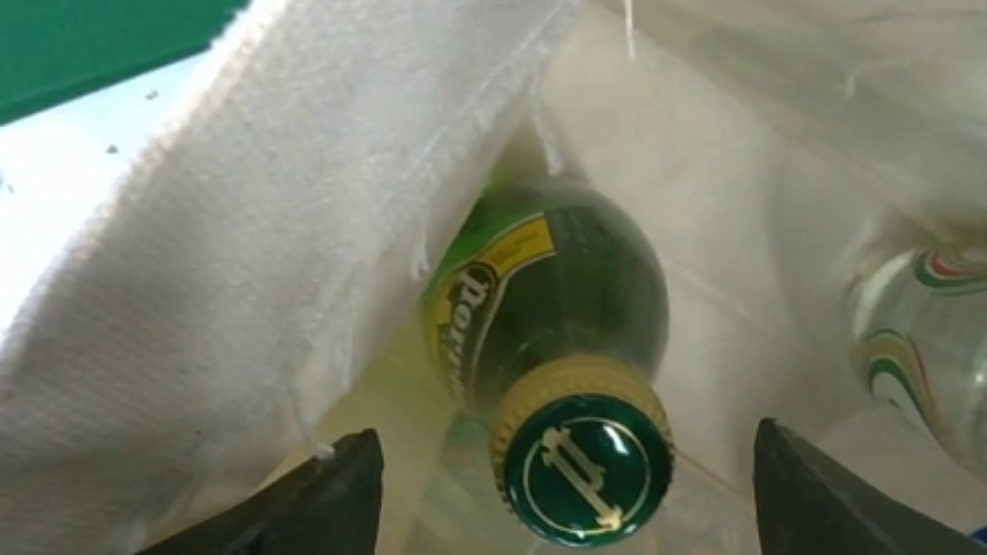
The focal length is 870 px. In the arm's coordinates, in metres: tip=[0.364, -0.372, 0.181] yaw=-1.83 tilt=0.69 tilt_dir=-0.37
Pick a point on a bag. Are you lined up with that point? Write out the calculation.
Bag: pixel (806, 41)
Going straight down, the gripper lands at: (564, 451)
Offset right in the picture ≈ 0.066 m
Offset up in the picture ≈ 0.079 m
Picture right, in the arm's axes = (cos(yaw), sin(yaw)) = (cos(-1.83), sin(-1.83)) = (-0.256, -0.967)
Picture up, in the arm's axes = (-sin(yaw), cos(yaw)) = (0.967, -0.256)
Move = offset right × picture right + offset up × picture up = 0.066 × (-0.256, -0.967) + 0.079 × (0.967, -0.256) = (0.059, -0.084) m
Target = tip + move = (0.364, -0.372) + (0.059, -0.084) = (0.423, -0.456) m
Distance to move = √(0.059² + (-0.084)²) = 0.103 m
Lined up (within 0.02 m)? 0.103 ≥ 0.02, so no
